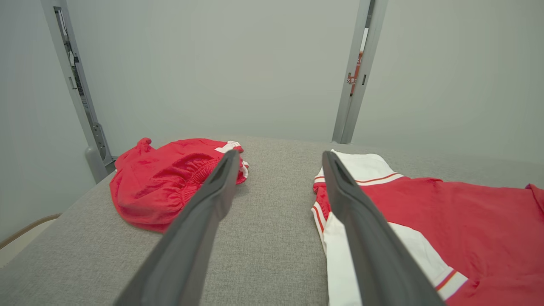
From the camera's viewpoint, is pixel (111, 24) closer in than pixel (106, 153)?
yes
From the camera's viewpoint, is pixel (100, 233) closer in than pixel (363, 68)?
yes
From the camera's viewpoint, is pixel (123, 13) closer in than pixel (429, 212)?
no
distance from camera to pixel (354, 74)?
70.6 centimeters
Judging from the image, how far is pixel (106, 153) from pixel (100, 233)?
82.8 centimeters
